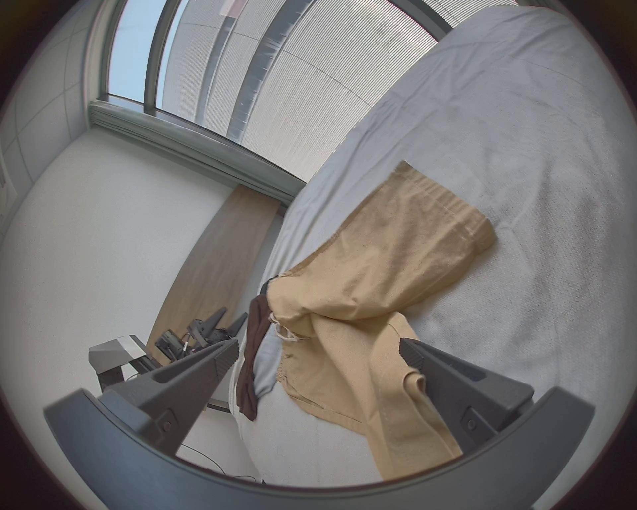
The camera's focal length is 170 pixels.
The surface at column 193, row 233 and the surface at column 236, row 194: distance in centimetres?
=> 45.1
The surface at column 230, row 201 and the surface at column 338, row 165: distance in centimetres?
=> 90.2
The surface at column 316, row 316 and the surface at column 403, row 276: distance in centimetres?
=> 13.1
